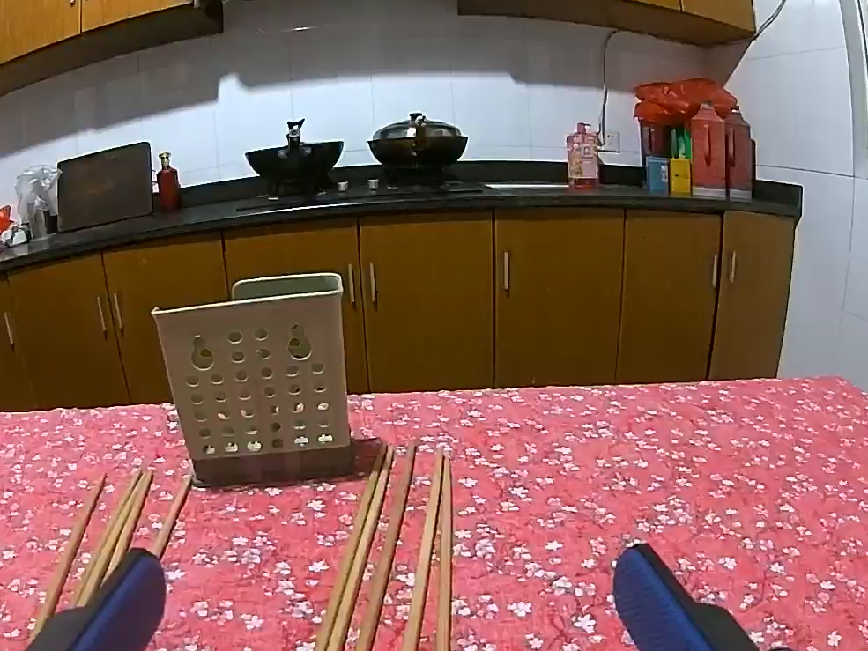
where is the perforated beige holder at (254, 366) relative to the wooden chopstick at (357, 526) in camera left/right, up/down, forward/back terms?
Left by 2.9 in, then up by 4.1 in, then forward by 0.9 in.
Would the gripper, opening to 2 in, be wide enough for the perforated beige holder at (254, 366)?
Nope.
